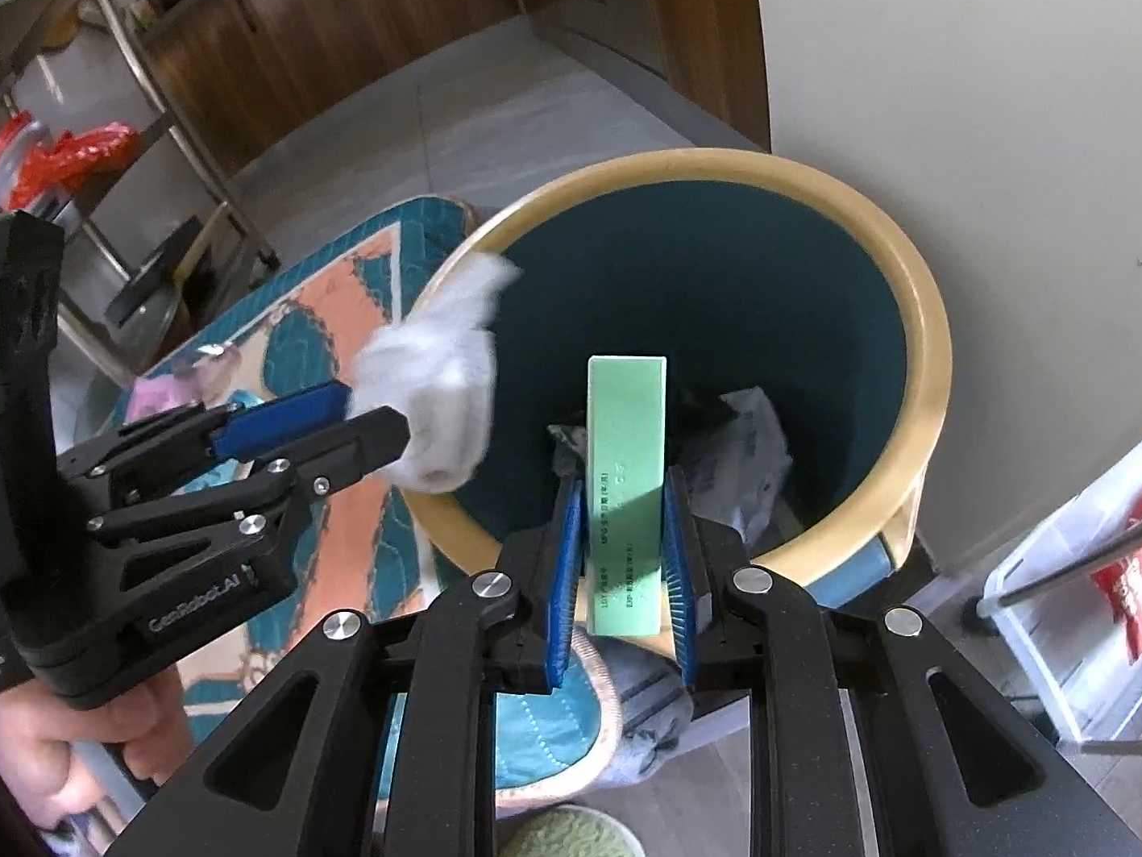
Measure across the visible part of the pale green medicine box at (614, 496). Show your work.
Actual size ≈ 1.7 cm
Edges: (586, 496), (662, 497)
Size in pixels = √((662 − 586)² + (497 − 496)²) = 76 px
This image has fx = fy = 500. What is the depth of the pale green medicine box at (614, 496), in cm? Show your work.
Depth = focal length × actual size ÷ size in pixels = 500 × 1.7 ÷ 76 = 11.2 cm
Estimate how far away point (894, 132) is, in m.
0.206
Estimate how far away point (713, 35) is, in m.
0.485
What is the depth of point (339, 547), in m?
0.206
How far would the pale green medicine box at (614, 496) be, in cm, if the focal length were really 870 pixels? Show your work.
Depth = focal length × actual size ÷ size in pixels = 870 × 1.7 ÷ 76 = 19.5 cm
